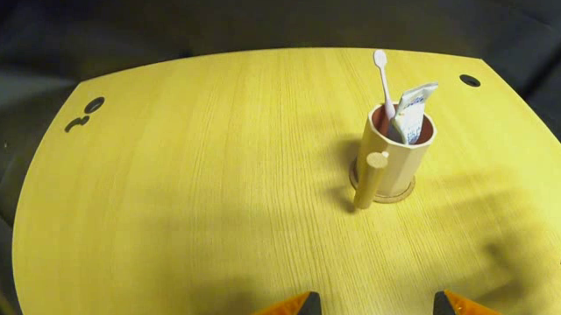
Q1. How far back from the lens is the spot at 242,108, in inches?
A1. 17.2 in.

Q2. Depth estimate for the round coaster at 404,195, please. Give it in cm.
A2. 31.5 cm.

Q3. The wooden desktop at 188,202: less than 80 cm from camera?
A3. Yes.

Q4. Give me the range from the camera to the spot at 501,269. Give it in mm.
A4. 230 mm.

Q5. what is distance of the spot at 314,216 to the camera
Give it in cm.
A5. 30.9 cm.

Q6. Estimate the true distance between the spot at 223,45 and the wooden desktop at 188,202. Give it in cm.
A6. 39.8 cm.

